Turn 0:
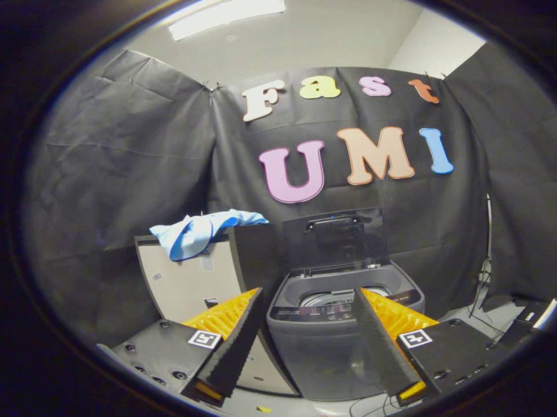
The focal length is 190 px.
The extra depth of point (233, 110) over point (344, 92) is 0.132 m.
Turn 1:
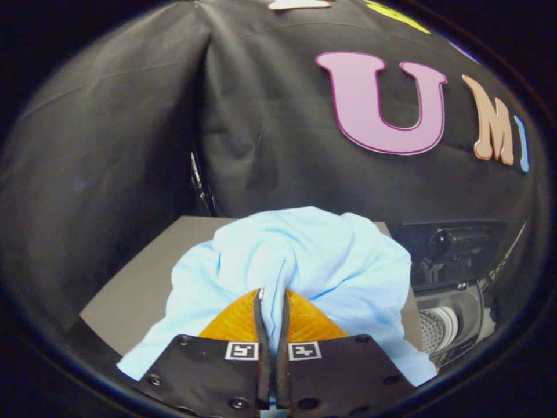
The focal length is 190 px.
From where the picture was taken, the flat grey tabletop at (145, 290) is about 0.160 m away.
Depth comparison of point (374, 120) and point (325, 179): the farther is point (325, 179).
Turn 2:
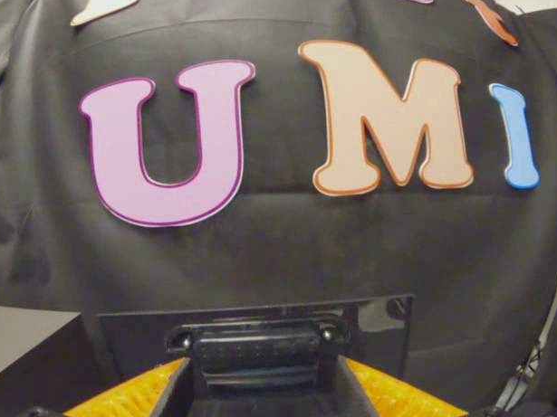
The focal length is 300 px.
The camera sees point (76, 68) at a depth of 0.405 m.
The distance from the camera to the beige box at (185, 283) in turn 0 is 0.358 m.
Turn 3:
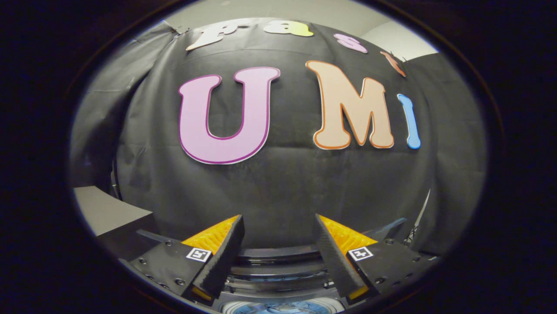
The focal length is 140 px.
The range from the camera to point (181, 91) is 0.308 m.
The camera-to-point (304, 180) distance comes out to 0.348 m.
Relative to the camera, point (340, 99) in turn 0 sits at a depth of 0.788 m.
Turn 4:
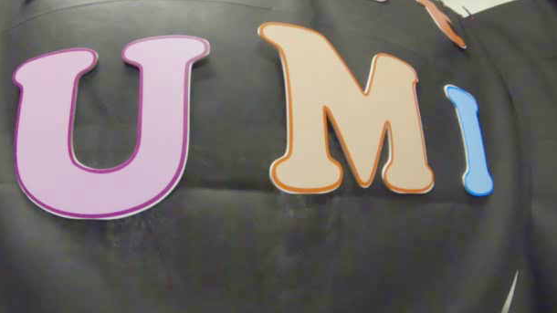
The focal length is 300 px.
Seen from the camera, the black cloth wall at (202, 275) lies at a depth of 0.340 m.
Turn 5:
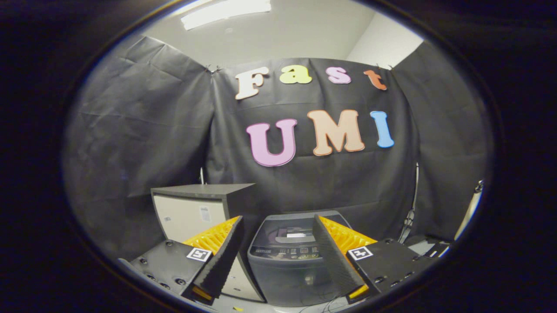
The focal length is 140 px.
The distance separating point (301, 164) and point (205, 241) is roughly 0.728 m.
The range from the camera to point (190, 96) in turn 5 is 0.653 m.
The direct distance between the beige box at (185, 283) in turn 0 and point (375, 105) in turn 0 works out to 1.118 m.
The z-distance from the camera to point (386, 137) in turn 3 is 0.364 m.
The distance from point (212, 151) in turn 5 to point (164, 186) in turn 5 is 0.399 m.
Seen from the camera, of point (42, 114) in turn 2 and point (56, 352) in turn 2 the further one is point (42, 114) in turn 2.
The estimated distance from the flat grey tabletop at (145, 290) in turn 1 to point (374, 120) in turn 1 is 0.516 m.
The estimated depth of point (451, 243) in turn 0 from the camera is 0.596 m.
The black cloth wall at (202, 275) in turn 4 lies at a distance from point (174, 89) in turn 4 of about 0.292 m.
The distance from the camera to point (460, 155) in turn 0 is 0.599 m.
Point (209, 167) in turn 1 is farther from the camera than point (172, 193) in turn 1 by 0.097 m.
